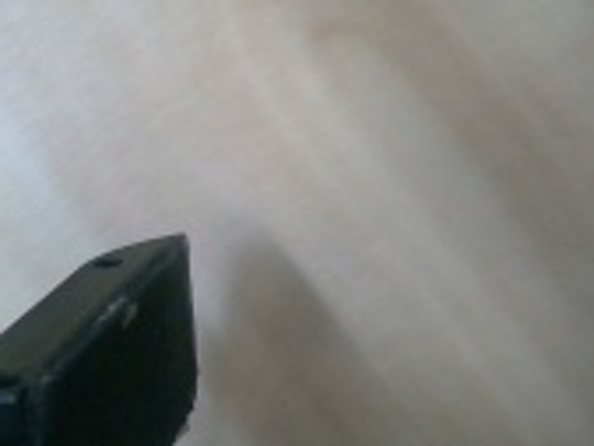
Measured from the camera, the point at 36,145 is 126 mm away.
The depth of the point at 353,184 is 116 mm.
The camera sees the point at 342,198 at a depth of 116 mm.
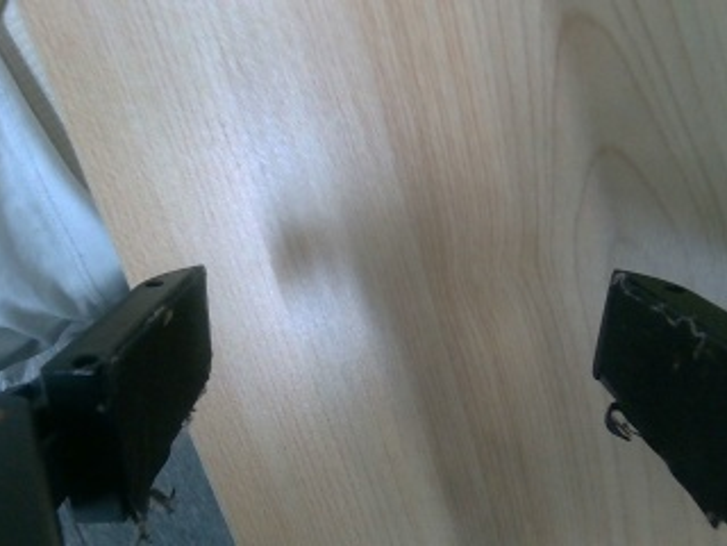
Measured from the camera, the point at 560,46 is 111 mm away.
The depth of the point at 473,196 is 121 mm.
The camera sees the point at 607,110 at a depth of 113 mm.
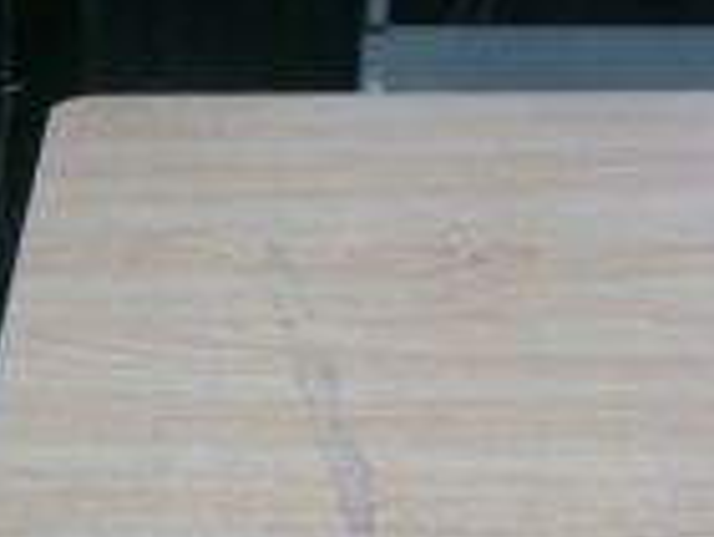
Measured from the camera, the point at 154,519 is 213 mm away.
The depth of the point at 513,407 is 262 mm.
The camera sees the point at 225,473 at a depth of 229 mm.
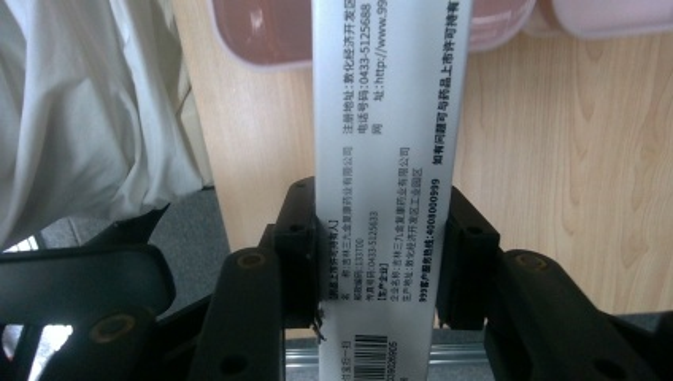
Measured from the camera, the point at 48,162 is 289 mm away.
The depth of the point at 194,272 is 1090 mm.
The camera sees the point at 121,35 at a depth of 291 mm.
